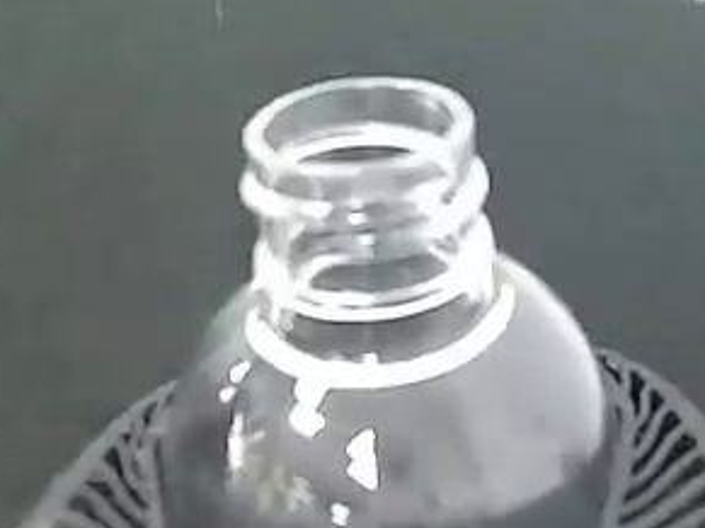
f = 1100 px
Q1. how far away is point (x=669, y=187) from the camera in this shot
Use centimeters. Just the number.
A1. 24.5

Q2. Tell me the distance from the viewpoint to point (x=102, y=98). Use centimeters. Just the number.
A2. 27.4

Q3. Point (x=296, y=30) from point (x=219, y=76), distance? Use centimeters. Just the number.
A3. 2.7

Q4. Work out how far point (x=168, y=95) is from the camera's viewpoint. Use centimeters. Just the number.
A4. 27.5

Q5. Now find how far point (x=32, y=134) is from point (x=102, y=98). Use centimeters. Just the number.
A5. 1.9

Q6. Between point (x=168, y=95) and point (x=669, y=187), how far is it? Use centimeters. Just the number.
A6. 12.3

